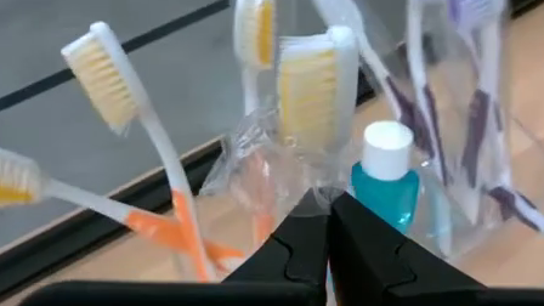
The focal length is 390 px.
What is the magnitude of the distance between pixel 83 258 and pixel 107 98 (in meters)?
0.14

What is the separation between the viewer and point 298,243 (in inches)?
2.84

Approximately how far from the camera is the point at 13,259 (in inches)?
9.98

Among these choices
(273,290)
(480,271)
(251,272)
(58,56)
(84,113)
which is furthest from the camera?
(58,56)

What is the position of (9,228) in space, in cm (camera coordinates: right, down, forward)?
(-81.2, 23.3, 124.9)

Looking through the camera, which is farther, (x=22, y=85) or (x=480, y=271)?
(x=22, y=85)

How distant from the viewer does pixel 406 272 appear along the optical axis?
6.2 cm

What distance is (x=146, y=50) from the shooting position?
163.0 cm

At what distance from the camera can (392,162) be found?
0.18 meters

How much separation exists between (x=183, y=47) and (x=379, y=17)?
2.699 feet

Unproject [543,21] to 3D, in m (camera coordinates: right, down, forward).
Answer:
(0.244, -0.119, 0.336)

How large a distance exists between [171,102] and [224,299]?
1.49m

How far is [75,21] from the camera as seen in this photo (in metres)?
1.77

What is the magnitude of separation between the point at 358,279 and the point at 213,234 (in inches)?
7.77

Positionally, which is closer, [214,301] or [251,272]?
[214,301]

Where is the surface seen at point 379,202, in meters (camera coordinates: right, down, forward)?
(0.050, 0.023, 0.183)

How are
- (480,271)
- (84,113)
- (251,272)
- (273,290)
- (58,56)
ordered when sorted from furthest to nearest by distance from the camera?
(58,56) > (84,113) > (480,271) > (251,272) > (273,290)

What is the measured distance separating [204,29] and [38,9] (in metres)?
0.84

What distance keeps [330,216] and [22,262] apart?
0.24 metres

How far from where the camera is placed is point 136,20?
5.692 feet

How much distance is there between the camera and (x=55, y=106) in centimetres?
150.6

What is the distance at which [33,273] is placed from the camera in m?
0.25

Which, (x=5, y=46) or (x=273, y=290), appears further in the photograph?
(x=5, y=46)
